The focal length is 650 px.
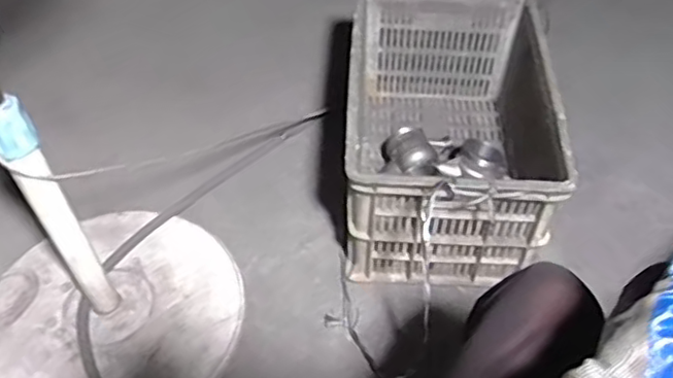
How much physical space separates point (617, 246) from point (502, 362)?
69.0 cm

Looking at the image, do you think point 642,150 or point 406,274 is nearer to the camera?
point 406,274

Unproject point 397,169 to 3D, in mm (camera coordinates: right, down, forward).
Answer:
(109, -35, 1157)

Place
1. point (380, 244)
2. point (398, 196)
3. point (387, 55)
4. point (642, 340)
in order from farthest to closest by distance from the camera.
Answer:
point (387, 55) > point (380, 244) > point (398, 196) > point (642, 340)

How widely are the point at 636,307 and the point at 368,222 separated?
58.2cm

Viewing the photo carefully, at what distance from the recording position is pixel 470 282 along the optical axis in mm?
1071

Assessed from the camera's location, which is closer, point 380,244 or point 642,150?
point 380,244

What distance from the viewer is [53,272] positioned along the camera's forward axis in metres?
1.05

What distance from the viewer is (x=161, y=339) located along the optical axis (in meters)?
0.98

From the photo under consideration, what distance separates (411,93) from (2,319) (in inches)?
33.42

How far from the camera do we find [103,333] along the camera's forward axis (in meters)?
0.97

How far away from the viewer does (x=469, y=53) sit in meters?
1.29

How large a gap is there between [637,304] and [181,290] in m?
0.76

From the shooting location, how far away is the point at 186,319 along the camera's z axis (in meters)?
1.00

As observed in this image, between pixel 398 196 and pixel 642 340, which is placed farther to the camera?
pixel 398 196

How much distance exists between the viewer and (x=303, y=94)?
1.39 meters

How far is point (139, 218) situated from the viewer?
1.13 metres

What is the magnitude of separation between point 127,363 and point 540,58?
31.22 inches

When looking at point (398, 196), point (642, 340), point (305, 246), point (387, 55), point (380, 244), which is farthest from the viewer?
point (387, 55)

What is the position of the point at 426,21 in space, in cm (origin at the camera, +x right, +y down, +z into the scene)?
(17.0, -31.8, 121.7)

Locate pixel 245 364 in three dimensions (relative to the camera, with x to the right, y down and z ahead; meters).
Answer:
(-0.133, 0.258, 0.982)

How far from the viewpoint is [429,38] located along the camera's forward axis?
1.28m

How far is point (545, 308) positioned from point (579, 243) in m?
0.61
